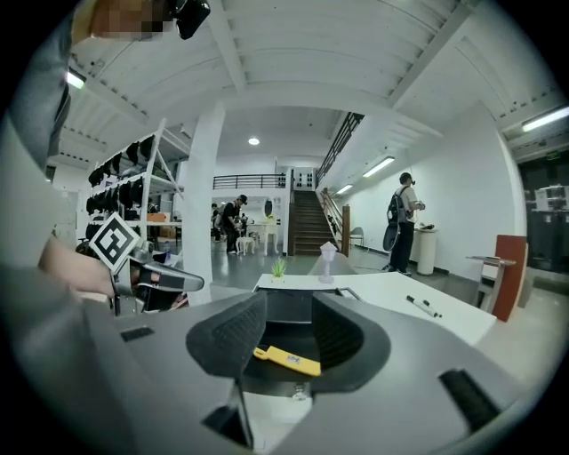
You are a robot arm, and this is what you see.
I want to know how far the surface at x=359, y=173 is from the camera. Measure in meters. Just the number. 3.83
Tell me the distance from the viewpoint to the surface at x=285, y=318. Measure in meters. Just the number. 0.25
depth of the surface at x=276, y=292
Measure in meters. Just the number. 0.36
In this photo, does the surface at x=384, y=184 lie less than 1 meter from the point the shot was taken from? no
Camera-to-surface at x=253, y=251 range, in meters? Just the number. 3.63
